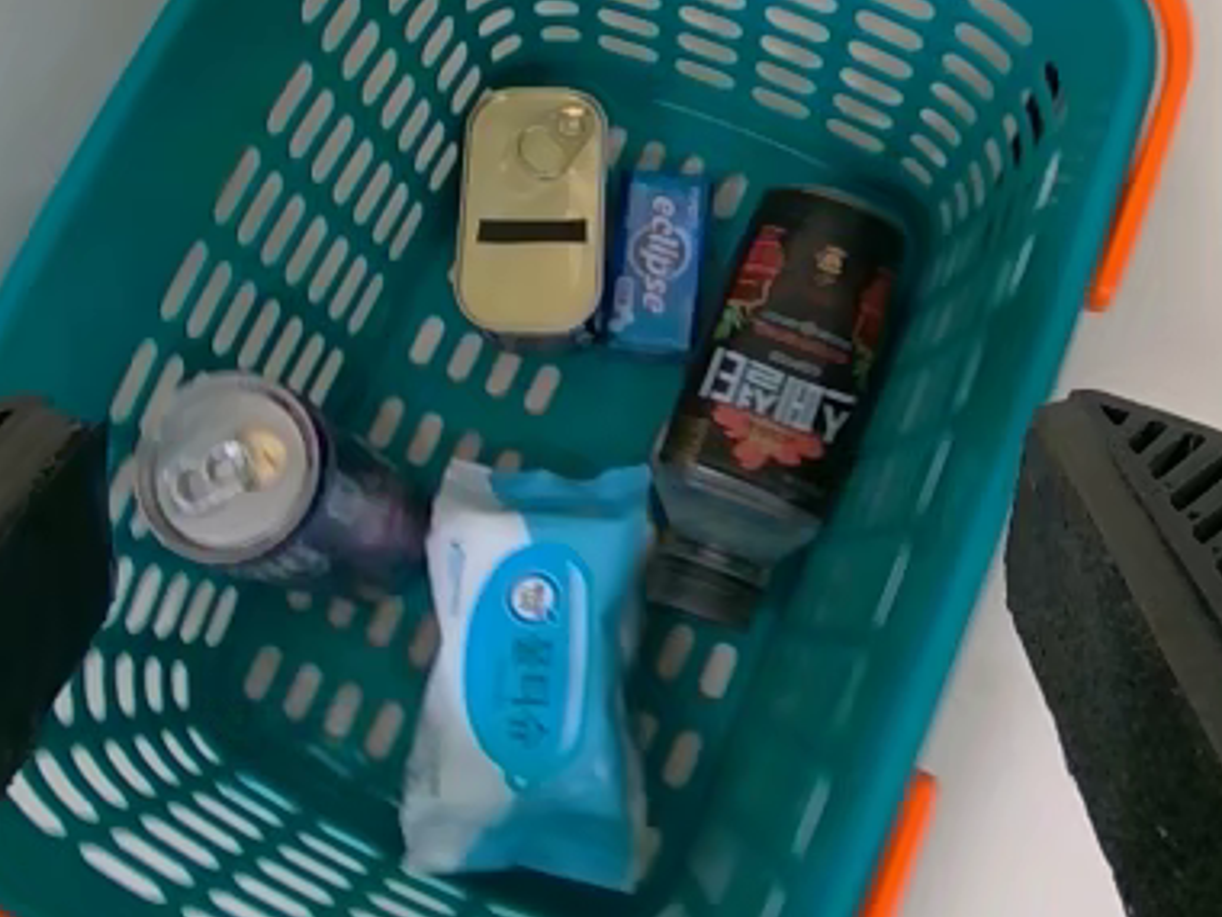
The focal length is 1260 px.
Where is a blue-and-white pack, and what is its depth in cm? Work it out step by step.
Pixel: (522, 780)
Endpoints: (522, 867), (536, 474)
Size in the image = √((536 - 522)² + (867 - 474)²) = 393 px
Physical size ≈ 13.8 cm
Depth = focal length × physical size / size in the image = 1260 × 13.8 / 393 = 44.2 cm
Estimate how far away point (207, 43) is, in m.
0.351
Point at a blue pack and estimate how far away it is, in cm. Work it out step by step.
Pixel: (657, 249)
Endpoints: (643, 355), (669, 173)
Size in the image = √((669 - 643)² + (355 - 173)²) = 184 px
Physical size ≈ 7.6 cm
Depth = focal length × physical size / size in the image = 1260 × 7.6 / 184 = 52.0 cm
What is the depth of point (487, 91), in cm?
52.5
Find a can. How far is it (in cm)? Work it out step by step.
Pixel: (249, 490)
Endpoints: (241, 577), (325, 425)
Size in the image = √((325 - 241)² + (577 - 425)²) = 174 px
Physical size ≈ 4.8 cm
Depth = focal length × physical size / size in the image = 1260 × 4.8 / 174 = 34.8 cm
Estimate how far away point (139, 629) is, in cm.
42.3
